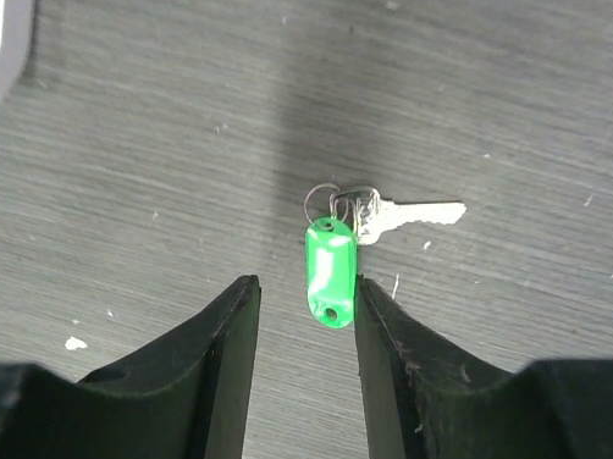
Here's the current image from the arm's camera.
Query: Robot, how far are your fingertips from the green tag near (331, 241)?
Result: 41 mm
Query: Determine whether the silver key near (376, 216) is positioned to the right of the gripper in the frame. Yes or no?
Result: Yes
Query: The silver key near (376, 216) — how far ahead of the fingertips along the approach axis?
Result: 45 mm
